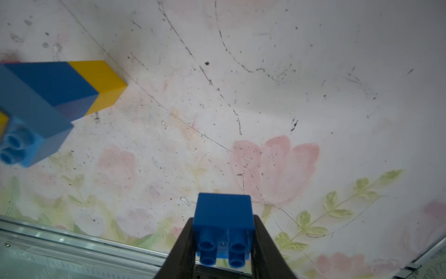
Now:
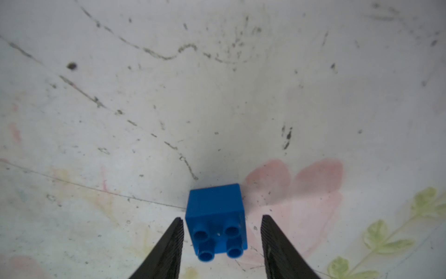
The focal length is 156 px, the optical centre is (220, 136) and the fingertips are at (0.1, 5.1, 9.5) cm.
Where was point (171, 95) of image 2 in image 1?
[245, 88]
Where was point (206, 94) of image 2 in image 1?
[261, 92]
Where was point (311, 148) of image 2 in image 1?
[304, 135]
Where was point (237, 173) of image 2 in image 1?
[263, 137]
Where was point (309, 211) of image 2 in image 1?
[295, 172]
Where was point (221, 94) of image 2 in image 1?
[268, 94]
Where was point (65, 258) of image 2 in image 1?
[150, 161]
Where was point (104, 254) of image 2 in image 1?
[172, 165]
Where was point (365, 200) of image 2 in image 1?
[328, 175]
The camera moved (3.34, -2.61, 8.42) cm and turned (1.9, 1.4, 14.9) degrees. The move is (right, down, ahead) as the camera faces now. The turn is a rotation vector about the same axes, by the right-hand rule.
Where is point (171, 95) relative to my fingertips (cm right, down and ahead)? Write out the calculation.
Match in image 1: (245, 88)
Lens distortion: small
Without the rotation = (245, 88) rotated by (-1.9, -1.4, -14.9) degrees = (229, 89)
Parallax in x = 229 - 171 = 58 px
Pixels from centre = 229 - 220 = 9 px
Depth = (focal length * move right - pixels from centre * move ahead) / parallax = (156 * 3.34 - 9 * 8.42) / 58 = (521.04 - 75.78) / 58 = 445.26 / 58 = 7.7 cm
Right of the camera = (x - centre x) * depth / focal length = (171 - 220) * 7.7 / 156 = -2.4 cm
Down from the camera = (y - centre y) * depth / focal length = (95 - 136) * 7.7 / 156 = -2.0 cm
Offset = (right, down, depth) - fingertips = (-2.4, -2.0, 7.7) - (0.1, 5.1, 9.5) = (-2.5, -7.1, -1.8) cm
Between the fingers? no
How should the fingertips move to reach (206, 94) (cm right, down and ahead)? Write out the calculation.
Match in image 1: (261, 92)
Lens distortion: small
Without the rotation = (261, 92) rotated by (-1.9, -1.4, -14.9) degrees = (245, 89)
Parallax in x = 245 - 206 = 39 px
Pixels from centre = 245 - 220 = 25 px
Depth = (focal length * move right - pixels from centre * move ahead) / parallax = (156 * 3.34 - 25 * 8.42) / 39 = (521.04 - 210.5) / 39 = 310.54 / 39 = 8.0 cm
Right of the camera = (x - centre x) * depth / focal length = (206 - 220) * 8.0 / 156 = -0.7 cm
Down from the camera = (y - centre y) * depth / focal length = (94 - 136) * 8.0 / 156 = -2.2 cm
Offset = (right, down, depth) - fingertips = (-0.7, -2.2, 8.0) - (0.1, 5.1, 9.5) = (-0.8, -7.3, -1.5) cm
Between the fingers? no
